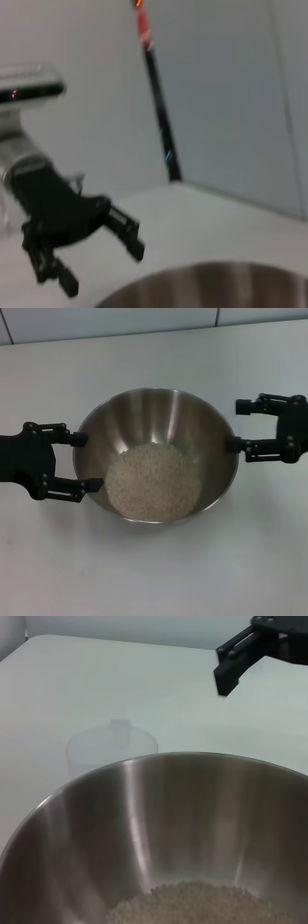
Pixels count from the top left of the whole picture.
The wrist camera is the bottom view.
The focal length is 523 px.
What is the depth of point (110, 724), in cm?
58.3
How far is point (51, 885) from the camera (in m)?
0.321
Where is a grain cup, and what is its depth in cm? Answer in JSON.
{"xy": [112, 749], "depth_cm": 54.2}
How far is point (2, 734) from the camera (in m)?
0.563
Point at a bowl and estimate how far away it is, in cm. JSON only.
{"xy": [217, 842], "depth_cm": 37.8}
